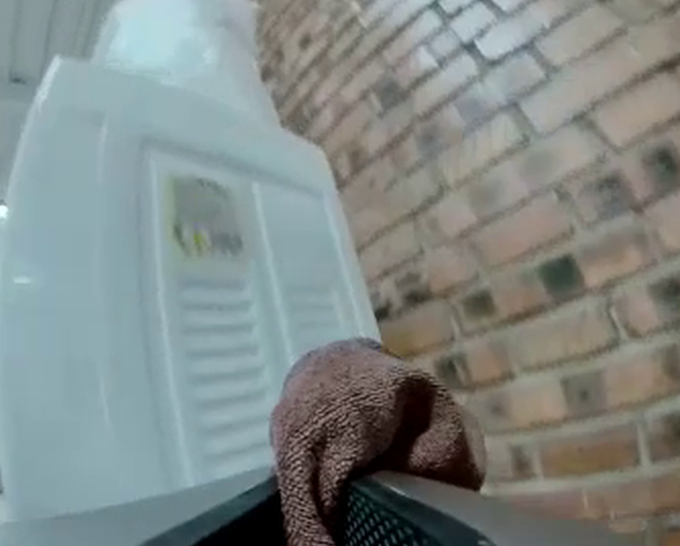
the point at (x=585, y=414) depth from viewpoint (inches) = 10.2
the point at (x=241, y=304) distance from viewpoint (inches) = 7.5
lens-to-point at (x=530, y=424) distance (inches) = 11.7
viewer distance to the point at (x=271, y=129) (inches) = 11.6
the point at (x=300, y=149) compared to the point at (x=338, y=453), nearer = point at (x=338, y=453)
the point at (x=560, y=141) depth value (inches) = 11.9
